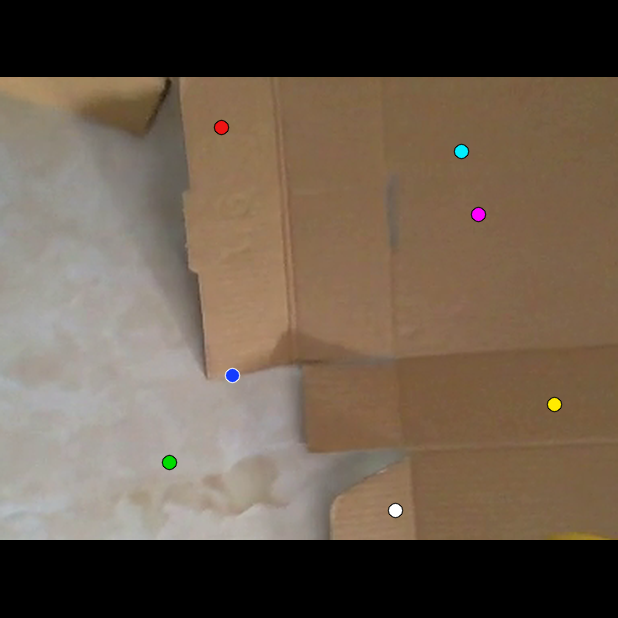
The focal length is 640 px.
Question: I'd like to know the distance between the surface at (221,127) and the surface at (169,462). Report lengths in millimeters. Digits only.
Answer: 161

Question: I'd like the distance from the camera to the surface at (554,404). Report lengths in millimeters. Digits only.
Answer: 334

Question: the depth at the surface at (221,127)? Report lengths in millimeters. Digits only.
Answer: 304

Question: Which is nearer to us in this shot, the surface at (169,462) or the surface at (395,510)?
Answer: surface at (169,462)

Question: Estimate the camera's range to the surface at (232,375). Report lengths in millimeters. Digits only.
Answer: 319

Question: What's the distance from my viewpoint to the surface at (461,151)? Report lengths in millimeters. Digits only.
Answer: 321

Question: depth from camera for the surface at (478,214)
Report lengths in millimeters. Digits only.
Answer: 326

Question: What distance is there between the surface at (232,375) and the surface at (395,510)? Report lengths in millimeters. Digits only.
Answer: 115

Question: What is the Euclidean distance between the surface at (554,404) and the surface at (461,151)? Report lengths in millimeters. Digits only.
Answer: 137

